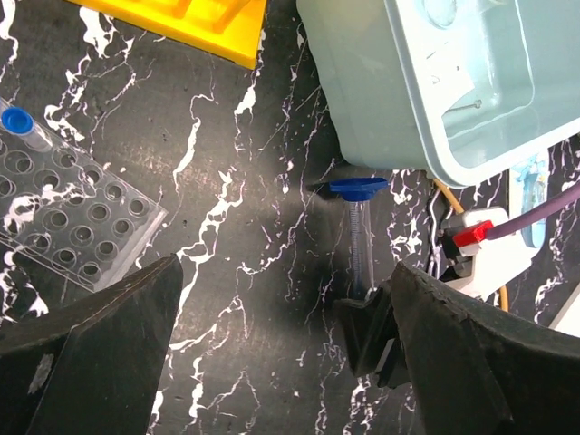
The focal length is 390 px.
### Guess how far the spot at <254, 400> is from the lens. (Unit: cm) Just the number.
35.8

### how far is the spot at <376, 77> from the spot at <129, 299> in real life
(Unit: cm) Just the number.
23.7

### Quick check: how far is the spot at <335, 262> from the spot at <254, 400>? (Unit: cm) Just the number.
15.0

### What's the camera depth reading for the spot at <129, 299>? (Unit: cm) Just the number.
10.3

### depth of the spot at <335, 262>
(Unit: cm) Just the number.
38.9

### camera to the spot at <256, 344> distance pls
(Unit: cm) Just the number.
35.7

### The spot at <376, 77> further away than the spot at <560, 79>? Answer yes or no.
No

